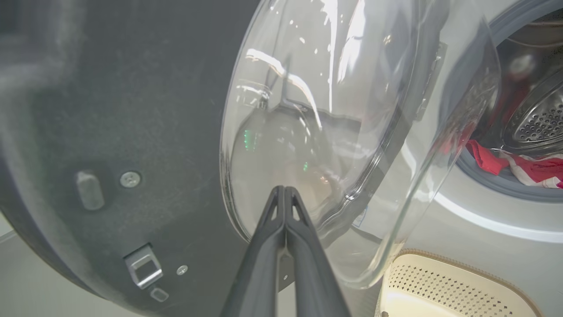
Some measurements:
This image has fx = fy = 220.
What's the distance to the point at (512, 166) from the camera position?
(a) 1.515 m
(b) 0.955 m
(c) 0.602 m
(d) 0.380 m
d
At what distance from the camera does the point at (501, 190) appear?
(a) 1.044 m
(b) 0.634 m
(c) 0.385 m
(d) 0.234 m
c
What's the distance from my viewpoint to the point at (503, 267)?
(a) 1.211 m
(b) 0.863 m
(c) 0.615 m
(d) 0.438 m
d
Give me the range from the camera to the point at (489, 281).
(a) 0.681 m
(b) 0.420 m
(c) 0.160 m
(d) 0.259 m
b
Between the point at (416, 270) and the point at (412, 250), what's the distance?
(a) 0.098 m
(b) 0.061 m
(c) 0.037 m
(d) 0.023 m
b
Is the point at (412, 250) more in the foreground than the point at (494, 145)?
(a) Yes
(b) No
b
